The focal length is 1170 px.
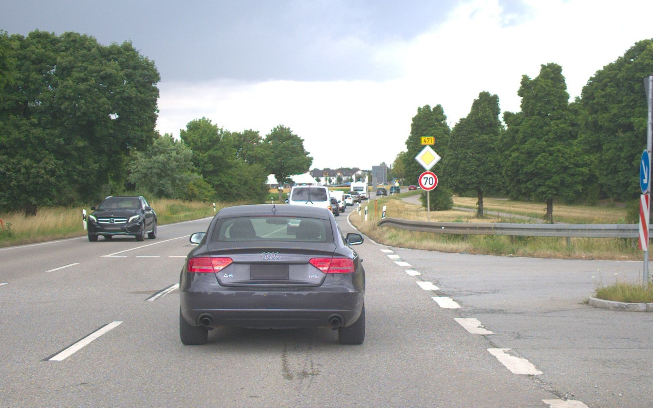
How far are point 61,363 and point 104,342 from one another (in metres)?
1.48

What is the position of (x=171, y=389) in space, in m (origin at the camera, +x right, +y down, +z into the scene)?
(-1.18, 1.46, 9.01)

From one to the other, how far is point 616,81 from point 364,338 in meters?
47.7

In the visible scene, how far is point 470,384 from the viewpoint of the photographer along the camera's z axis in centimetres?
935

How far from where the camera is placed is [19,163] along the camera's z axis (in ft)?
193

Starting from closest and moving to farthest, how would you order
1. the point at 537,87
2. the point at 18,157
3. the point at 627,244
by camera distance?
the point at 627,244 → the point at 18,157 → the point at 537,87

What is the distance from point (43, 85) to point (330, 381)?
174ft

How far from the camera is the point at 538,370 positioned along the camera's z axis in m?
10.1

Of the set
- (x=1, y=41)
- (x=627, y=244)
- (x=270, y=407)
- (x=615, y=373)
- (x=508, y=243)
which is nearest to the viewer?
(x=270, y=407)

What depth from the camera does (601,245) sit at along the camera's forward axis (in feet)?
90.2

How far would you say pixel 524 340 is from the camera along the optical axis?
481 inches

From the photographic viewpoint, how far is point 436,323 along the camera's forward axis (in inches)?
546

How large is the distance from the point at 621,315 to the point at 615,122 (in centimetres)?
4224

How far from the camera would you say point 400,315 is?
1468 cm

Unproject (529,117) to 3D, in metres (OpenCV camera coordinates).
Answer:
(13.15, -5.26, 74.71)

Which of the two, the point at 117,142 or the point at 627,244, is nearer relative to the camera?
the point at 627,244

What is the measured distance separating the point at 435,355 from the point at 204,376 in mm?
2423

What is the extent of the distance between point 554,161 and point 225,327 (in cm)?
6383

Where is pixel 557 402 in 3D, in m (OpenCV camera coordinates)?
(1.71, 1.48, 8.56)

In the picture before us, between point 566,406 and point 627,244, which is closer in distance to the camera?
point 566,406

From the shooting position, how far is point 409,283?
20.0 meters

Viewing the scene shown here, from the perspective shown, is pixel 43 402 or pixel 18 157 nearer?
pixel 43 402

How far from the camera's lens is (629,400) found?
28.2ft
